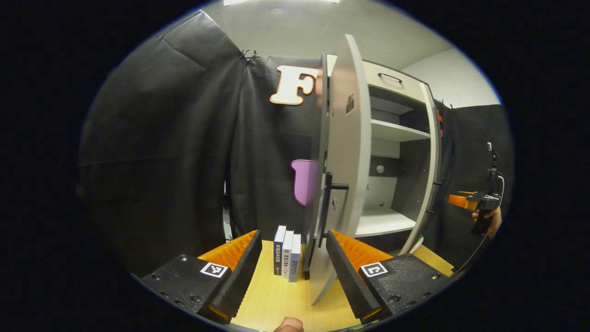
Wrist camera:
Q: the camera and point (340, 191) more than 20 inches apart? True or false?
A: False.
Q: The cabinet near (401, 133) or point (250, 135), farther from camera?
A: point (250, 135)
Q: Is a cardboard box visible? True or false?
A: False.
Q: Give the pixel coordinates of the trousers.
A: No trousers visible.
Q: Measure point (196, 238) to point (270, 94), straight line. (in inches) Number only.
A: 33.4
